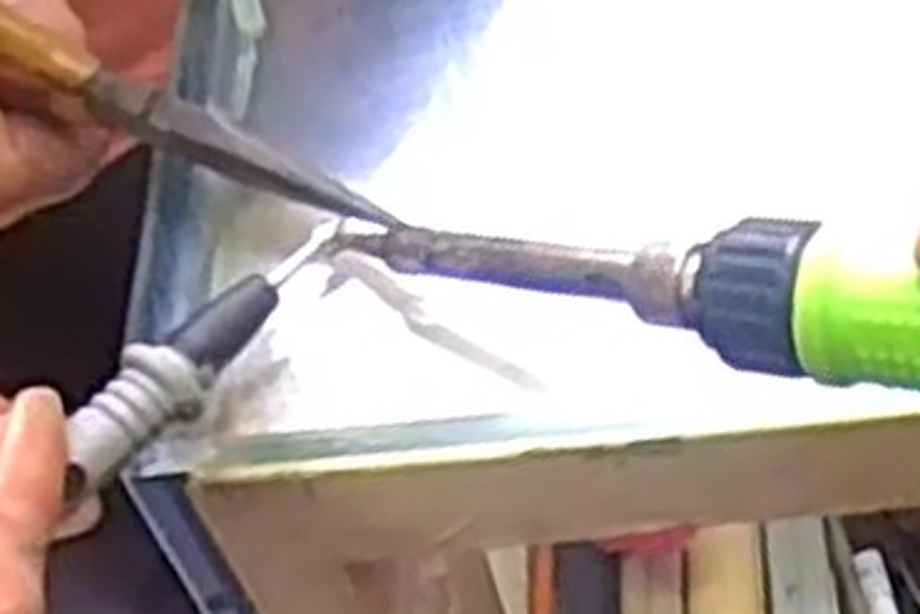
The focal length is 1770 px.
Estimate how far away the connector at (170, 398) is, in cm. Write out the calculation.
Edge pixels: (65, 474), (277, 290)
Physical size ~ 4.1 cm
Size in pixels = sqrt((277 - 65)**2 + (474 - 290)**2) = 281 px
Distance from the camera = focal length * physical size / size in pixels = 1770 * 4.1 / 281 = 25.8 cm
